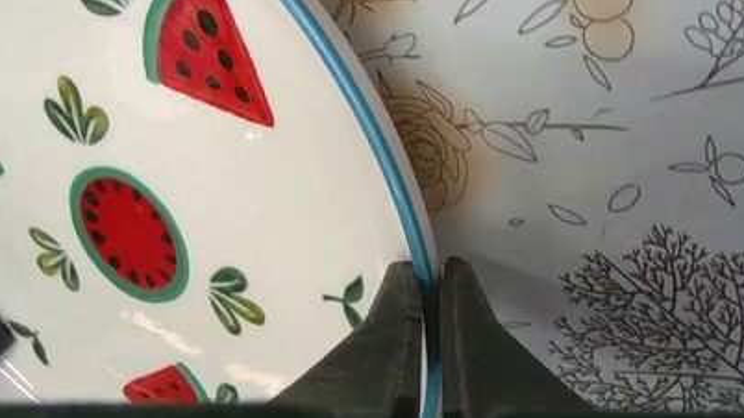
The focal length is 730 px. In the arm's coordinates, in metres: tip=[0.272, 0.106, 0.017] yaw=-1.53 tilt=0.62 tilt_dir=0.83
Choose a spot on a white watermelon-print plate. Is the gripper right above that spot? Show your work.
White watermelon-print plate: at (123, 143)
Going straight down, the gripper lands at: (457, 254)
Error right in the image ≈ -0.085 m
Error up in the image ≈ 0.014 m
Image right, in the arm's axes = (cos(yaw), sin(yaw)) = (cos(-1.53), sin(-1.53)) = (0.041, -0.999)
Image up, in the arm's axes = (-sin(yaw), cos(yaw)) = (0.999, 0.041)
Move = error right × image right + error up × image up = -0.085 × (0.041, -0.999) + 0.014 × (0.999, 0.041) = (0.011, 0.085) m
New position = tip + move = (0.272, 0.106) + (0.011, 0.085) = (0.283, 0.191) m
Distance to move = √(0.011² + 0.085²) = 0.086 m
Lined up (within 0.02 m)? 0.086 ≥ 0.02, so no
